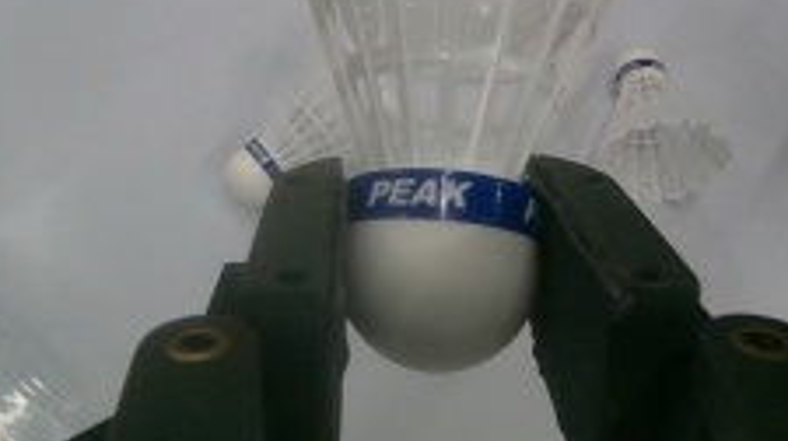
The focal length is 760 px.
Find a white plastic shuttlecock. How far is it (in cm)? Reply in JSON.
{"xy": [660, 148], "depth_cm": 39.9}
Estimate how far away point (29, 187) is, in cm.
31.8
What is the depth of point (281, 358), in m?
0.08
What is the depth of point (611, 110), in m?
0.41
